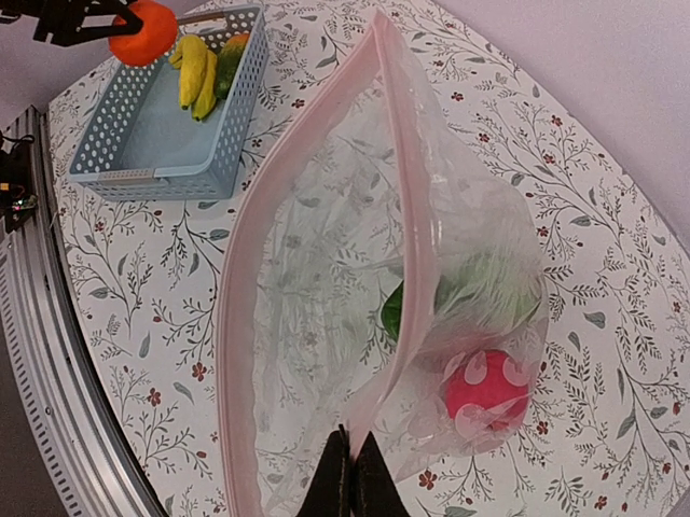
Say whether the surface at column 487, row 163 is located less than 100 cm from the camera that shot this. Yes
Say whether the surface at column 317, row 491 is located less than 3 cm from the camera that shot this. No
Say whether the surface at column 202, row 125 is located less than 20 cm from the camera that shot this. No
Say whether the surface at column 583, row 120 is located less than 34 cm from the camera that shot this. No
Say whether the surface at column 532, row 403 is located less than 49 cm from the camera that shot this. Yes
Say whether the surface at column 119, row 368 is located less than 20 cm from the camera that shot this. No
